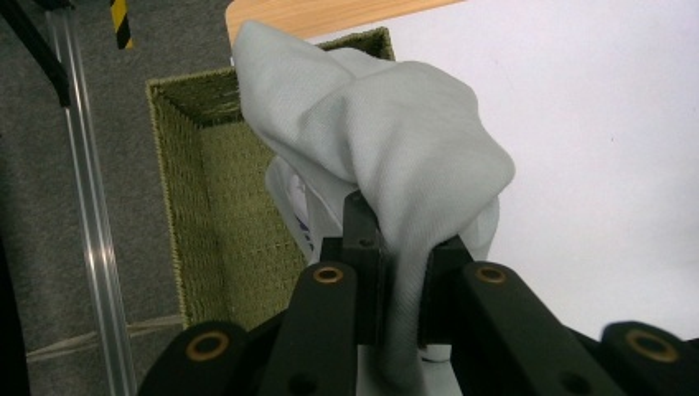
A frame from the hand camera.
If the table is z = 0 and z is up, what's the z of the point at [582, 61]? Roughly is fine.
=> 0.00 metres
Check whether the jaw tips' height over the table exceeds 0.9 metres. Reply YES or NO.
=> NO
